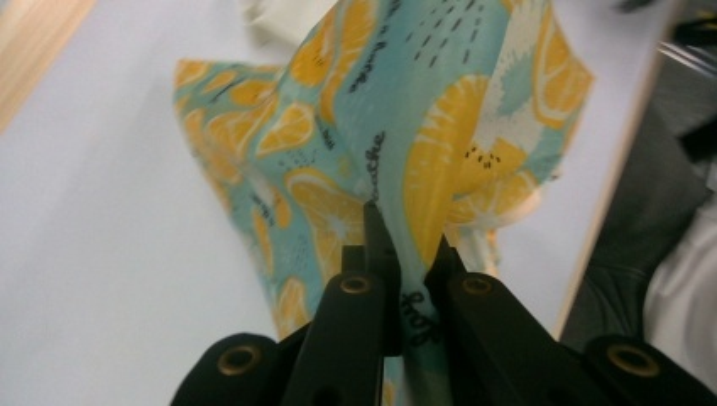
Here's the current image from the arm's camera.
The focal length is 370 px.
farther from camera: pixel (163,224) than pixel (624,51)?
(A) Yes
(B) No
(B) No
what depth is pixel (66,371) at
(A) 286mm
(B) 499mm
(A) 286mm
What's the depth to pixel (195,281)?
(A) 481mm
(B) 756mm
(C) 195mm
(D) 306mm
(D) 306mm
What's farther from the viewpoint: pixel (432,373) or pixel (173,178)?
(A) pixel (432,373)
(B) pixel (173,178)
(B) pixel (173,178)
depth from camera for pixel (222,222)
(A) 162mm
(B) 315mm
(B) 315mm
